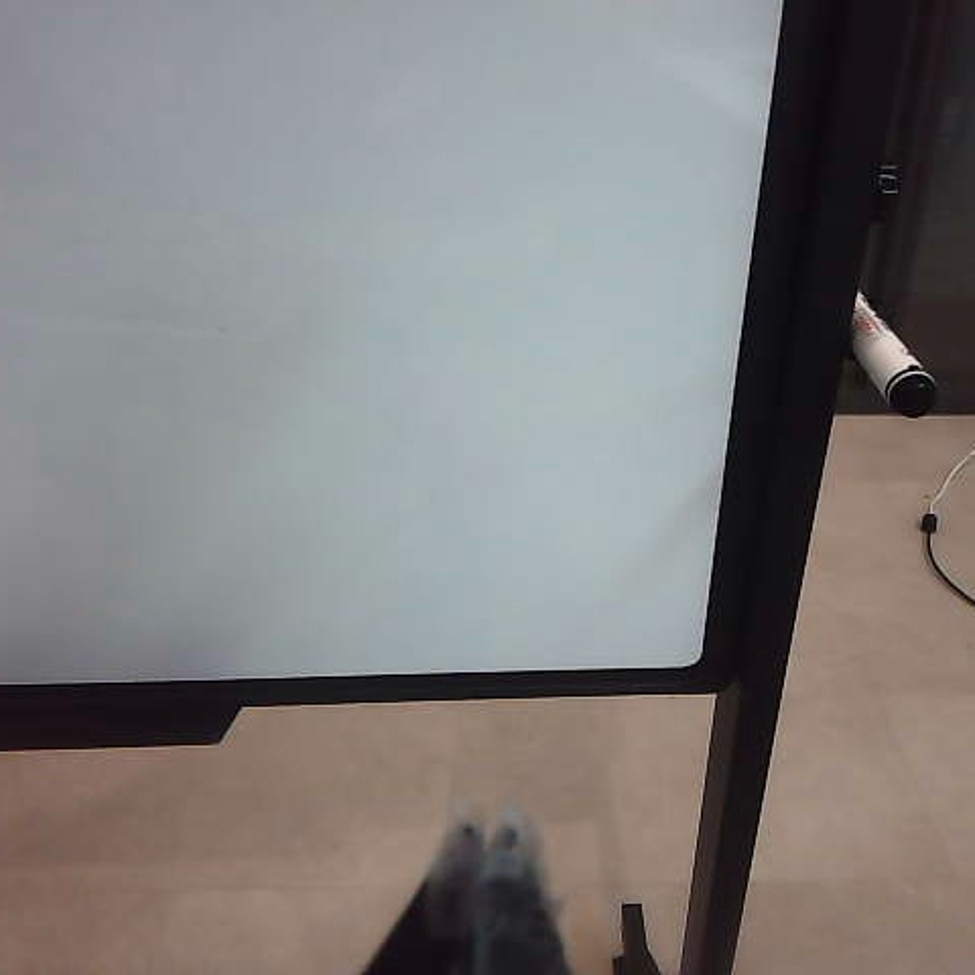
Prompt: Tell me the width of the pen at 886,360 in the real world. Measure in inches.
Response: 0.6 in

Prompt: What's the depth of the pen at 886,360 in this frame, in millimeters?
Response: 314 mm

